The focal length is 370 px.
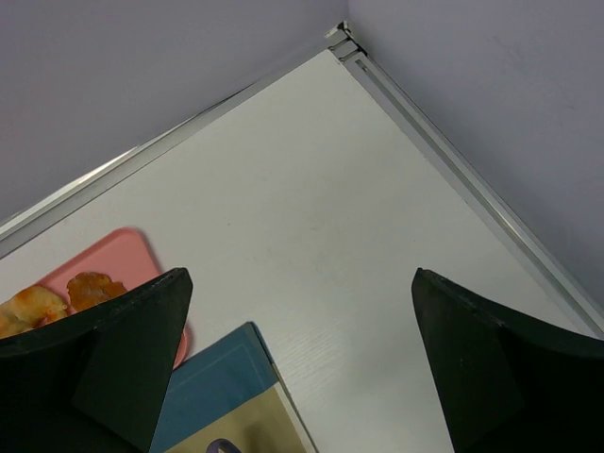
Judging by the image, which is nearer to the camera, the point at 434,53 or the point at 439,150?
the point at 434,53

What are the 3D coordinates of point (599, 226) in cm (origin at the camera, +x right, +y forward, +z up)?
(31.3, 38.2, -0.1)

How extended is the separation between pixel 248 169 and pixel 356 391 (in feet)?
1.08

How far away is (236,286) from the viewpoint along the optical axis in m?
0.49

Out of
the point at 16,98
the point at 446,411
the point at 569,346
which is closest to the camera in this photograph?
the point at 569,346

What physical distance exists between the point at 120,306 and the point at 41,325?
20.32 inches

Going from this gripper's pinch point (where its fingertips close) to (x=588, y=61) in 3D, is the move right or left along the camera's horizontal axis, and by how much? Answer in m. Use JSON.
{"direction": "right", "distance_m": 0.235}

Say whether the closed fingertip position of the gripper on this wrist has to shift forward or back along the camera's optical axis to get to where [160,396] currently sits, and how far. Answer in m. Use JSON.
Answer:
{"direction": "back", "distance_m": 0.028}

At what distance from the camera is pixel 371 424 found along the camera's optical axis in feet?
1.35

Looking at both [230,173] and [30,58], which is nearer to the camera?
[30,58]

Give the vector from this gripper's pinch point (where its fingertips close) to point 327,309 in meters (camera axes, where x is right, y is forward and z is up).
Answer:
(0.035, 0.313, -0.084)

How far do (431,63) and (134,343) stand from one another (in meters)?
0.49

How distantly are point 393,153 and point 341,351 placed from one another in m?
0.27

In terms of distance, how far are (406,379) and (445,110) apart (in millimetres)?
351

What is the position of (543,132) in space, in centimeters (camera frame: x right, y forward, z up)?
(25.2, 37.9, 9.5)

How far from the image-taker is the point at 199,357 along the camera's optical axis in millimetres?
470

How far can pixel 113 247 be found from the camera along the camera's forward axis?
0.54 meters

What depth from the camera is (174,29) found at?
466 millimetres

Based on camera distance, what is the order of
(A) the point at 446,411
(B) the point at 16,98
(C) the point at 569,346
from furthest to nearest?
1. (B) the point at 16,98
2. (A) the point at 446,411
3. (C) the point at 569,346

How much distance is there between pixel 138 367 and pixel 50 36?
446 millimetres

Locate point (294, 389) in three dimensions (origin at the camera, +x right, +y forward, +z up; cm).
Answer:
(-0.4, 43.8, -19.4)

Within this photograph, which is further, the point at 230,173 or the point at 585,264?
the point at 230,173

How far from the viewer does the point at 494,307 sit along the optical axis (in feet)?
0.32

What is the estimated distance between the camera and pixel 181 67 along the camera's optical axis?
1.695 ft

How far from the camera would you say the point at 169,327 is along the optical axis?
0.13 metres

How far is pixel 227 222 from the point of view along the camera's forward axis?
0.53 metres

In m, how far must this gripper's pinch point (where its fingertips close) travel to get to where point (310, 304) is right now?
0.33
